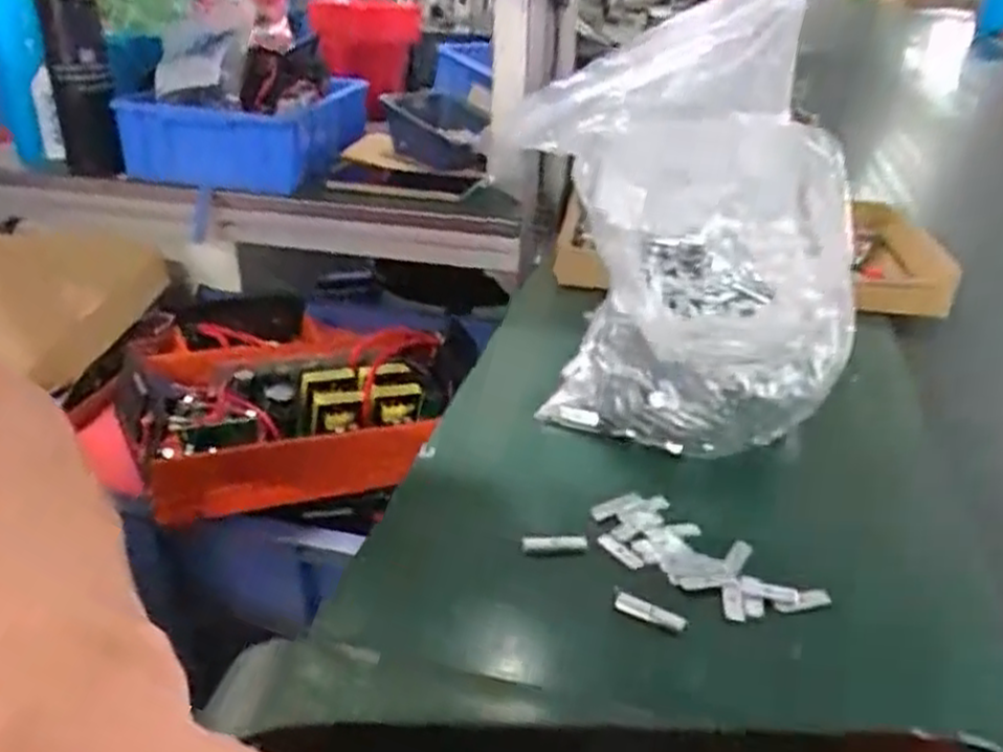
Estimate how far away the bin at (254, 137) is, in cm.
89.6
